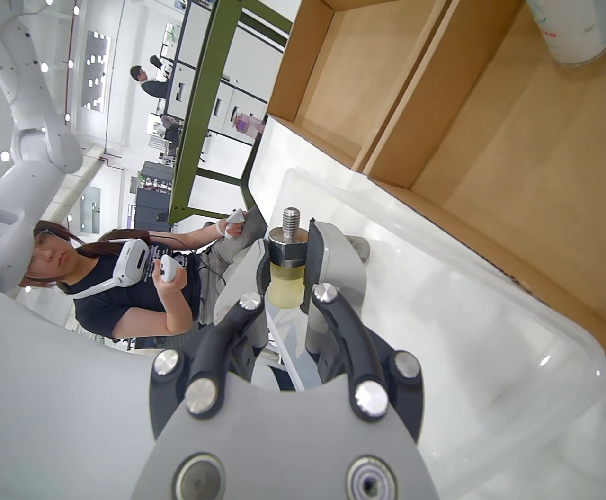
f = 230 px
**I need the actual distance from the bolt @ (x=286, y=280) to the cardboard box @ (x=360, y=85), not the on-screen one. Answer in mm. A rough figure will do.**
~327 millimeters.

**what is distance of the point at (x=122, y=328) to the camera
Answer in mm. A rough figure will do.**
~702 millimeters.

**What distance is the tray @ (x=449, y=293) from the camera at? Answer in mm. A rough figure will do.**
~203 millimeters.

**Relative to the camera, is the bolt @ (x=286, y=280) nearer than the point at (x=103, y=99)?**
Yes.

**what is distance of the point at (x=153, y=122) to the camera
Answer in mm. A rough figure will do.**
~5217 millimeters.

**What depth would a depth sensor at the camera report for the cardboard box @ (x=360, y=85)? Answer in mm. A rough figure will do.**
~317 millimeters.

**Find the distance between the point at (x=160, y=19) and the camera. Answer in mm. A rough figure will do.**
~4340 millimeters.

